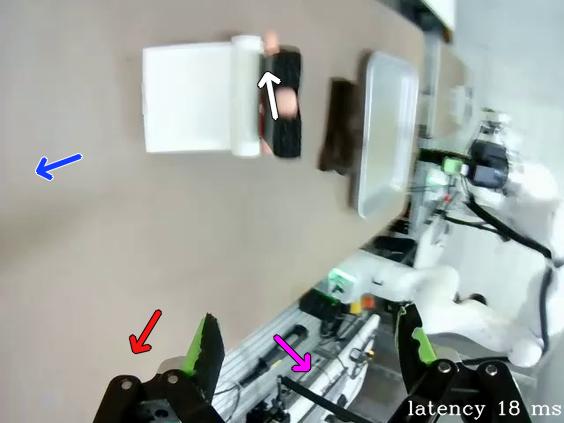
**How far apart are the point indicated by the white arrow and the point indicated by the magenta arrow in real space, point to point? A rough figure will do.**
My estimate is 40 inches.

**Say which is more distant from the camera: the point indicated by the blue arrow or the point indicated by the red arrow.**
the point indicated by the red arrow

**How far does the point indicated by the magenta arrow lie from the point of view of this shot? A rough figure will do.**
It's about 40 inches away.

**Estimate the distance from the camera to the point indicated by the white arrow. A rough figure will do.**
It's about 9 inches away.

